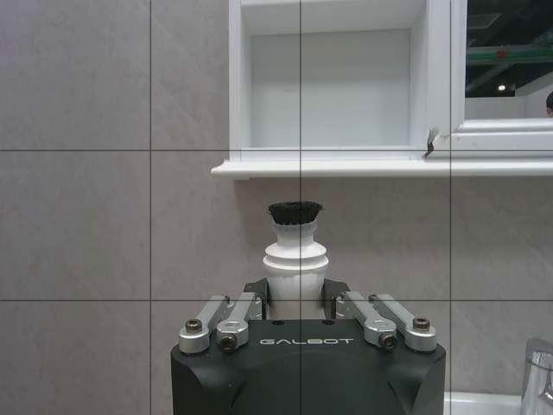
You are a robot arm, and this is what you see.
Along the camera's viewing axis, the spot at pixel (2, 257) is 26.5 inches out.
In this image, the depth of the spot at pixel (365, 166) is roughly 18.2 inches.
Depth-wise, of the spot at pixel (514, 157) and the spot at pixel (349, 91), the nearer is the spot at pixel (514, 157).
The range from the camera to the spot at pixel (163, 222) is 24.7 inches.
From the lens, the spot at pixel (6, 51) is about 25.6 inches away.
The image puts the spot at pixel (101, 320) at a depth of 25.7 inches.
